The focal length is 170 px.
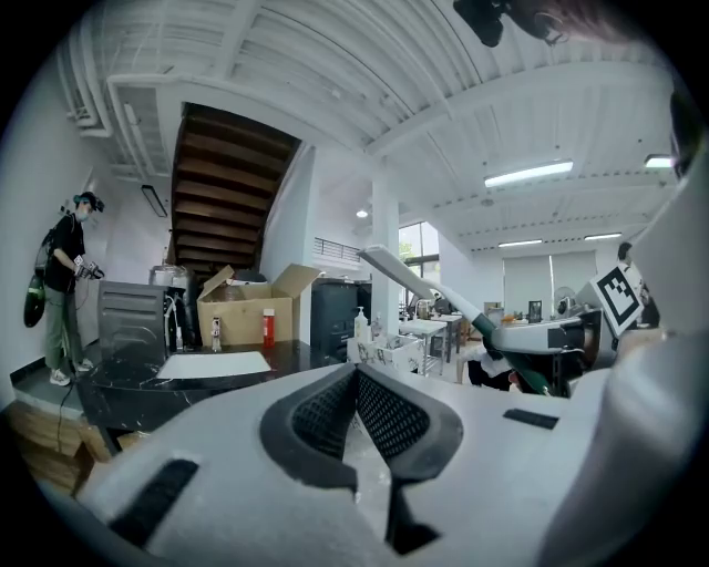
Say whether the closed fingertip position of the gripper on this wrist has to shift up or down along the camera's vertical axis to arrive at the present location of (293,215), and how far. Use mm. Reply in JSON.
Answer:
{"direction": "up", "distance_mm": 759}

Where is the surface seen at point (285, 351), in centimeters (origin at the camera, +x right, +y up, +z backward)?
(-36.6, -37.2, -81.2)

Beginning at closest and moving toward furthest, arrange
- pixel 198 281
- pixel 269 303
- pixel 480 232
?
pixel 269 303 < pixel 198 281 < pixel 480 232

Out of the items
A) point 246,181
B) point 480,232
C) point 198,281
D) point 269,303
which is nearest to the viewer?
point 269,303

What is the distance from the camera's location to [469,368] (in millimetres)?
1489

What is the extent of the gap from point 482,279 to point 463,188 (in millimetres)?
4049

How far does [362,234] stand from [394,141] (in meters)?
4.88

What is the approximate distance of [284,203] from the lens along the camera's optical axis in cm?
201.9

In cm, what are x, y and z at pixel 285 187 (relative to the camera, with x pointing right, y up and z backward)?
(-98.4, 134.2, -210.0)

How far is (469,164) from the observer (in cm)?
172.0

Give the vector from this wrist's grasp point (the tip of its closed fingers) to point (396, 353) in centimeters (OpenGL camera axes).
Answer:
(26.3, -41.8, -91.1)

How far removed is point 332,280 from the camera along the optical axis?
5.282ft

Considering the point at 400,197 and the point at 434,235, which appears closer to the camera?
the point at 400,197

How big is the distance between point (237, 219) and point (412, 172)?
2543mm

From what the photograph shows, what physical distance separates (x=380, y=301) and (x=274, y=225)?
1858mm

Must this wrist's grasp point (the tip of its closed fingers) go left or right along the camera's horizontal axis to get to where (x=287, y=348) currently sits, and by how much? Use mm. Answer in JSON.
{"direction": "left", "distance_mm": 384}

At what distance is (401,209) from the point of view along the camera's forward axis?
498.3 centimetres

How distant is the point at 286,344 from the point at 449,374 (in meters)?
2.39

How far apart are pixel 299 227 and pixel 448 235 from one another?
12.080 feet

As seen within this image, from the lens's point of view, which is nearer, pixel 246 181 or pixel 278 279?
pixel 278 279

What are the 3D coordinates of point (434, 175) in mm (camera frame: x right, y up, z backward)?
(1202, 1590, -2111)

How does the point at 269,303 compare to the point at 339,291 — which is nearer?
the point at 269,303

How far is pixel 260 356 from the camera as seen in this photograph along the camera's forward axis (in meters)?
0.71

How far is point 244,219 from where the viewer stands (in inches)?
77.40

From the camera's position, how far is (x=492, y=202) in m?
1.88

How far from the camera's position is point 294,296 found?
3.361 ft

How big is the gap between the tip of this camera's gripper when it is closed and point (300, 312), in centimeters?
127.7
